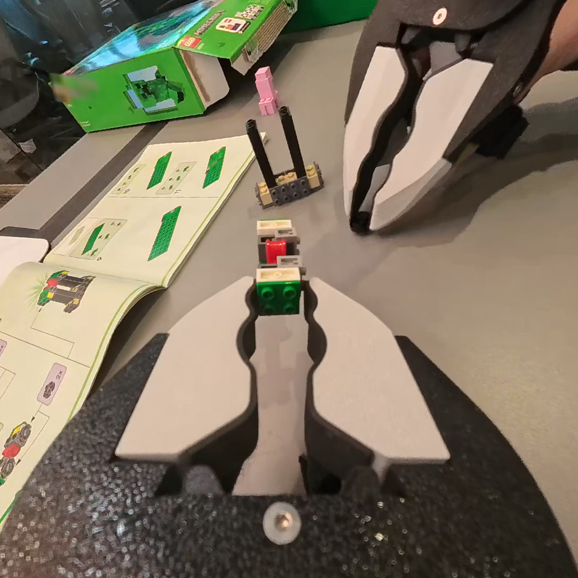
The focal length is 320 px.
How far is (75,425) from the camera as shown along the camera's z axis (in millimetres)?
65

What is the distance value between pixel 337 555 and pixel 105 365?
0.702 ft

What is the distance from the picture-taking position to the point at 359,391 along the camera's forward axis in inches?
3.01

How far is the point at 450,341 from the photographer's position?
0.519 feet

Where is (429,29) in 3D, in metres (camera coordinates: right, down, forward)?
(0.069, -0.128, 0.167)

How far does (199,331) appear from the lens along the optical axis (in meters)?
0.095

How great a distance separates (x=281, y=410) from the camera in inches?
6.26

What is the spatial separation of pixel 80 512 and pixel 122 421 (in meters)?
0.018

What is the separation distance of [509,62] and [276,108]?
28.0cm

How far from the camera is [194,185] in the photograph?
0.319 metres

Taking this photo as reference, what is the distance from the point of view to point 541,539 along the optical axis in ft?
0.167

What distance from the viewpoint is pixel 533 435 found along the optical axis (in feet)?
0.413

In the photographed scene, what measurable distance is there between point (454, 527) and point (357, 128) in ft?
0.664

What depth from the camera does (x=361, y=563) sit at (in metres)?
0.044

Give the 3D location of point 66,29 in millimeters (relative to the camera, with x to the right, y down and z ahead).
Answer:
(-1888, -2171, 2706)

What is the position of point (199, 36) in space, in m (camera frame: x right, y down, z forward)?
(-0.106, -0.291, 0.378)

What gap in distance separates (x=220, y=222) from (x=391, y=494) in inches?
9.67

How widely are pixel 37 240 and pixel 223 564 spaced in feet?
1.356
